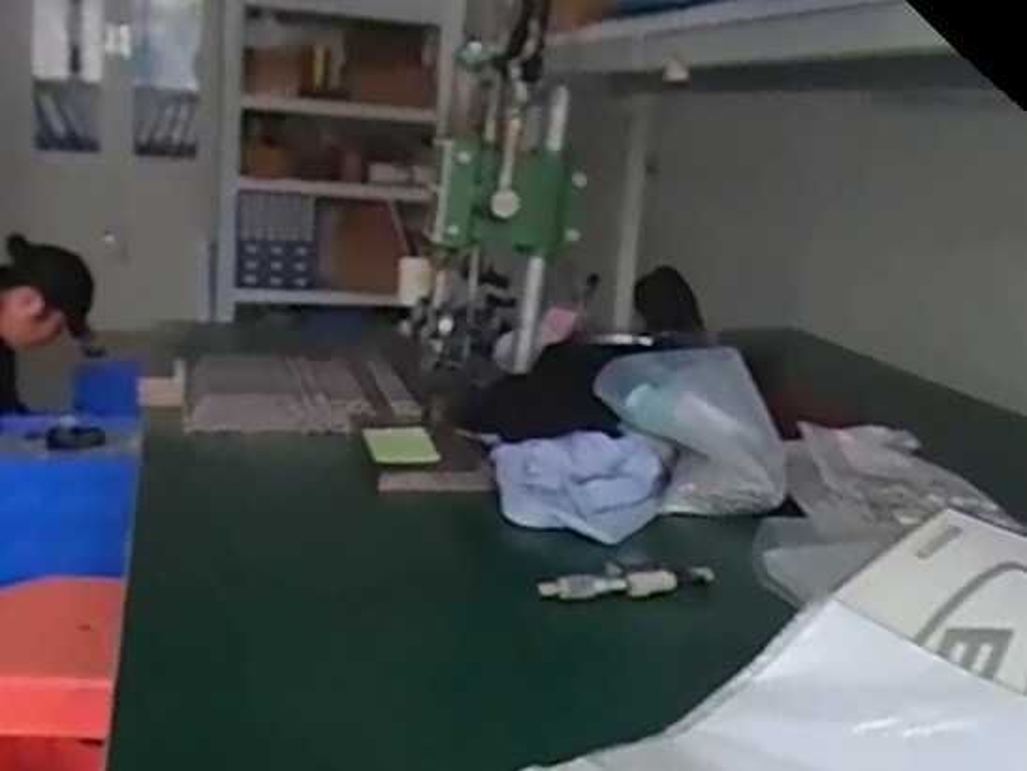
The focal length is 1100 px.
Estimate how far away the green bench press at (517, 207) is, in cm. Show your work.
Endpoints: (555, 86), (522, 371)
Physical span ≈ 35.2 cm
Span in the image = √((555 - 522)² + (371 - 86)²) = 287 px
Distance = focal length · physical span / span in the image = 1100 · 35.2 / 287 = 134.9 cm
